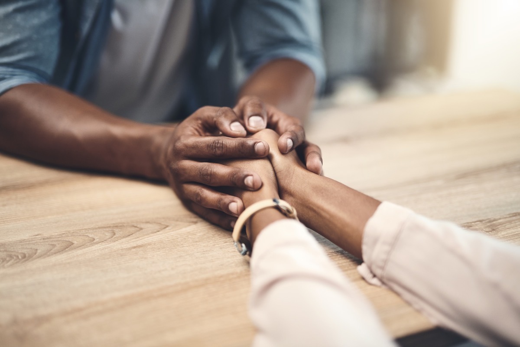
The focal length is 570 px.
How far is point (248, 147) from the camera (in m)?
0.618
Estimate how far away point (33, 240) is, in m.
0.602
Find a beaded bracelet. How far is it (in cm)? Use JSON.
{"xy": [253, 211], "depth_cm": 55.7}
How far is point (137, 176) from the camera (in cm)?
75.3
